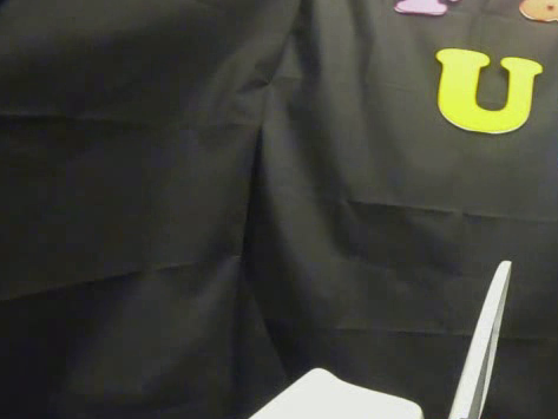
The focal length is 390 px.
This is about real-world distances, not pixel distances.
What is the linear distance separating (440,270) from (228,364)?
2.033ft

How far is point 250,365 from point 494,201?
0.83m

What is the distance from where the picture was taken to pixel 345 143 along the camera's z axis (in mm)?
1033

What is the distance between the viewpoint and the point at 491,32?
977 millimetres

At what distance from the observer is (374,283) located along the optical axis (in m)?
0.98

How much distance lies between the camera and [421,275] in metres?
0.94

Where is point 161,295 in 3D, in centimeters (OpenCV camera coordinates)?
(-27.9, 19.3, 82.4)

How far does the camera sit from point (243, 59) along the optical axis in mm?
1015

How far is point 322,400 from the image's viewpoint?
0.43m

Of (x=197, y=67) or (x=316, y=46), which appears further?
(x=316, y=46)

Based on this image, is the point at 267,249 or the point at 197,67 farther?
the point at 267,249

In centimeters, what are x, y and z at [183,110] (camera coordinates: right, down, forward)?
(-25.2, -26.3, 88.5)

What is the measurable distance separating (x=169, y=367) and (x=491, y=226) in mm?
898

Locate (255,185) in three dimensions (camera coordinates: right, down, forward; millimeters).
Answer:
(-68, -73, 1069)

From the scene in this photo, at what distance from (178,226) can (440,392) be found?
0.84 meters

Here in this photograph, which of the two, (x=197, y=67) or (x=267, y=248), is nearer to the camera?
(x=197, y=67)

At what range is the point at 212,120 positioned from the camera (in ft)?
3.14

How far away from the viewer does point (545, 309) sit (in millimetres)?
789

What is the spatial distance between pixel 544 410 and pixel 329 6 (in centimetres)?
156.3

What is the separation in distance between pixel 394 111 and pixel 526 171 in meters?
0.41

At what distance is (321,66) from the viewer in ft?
3.46
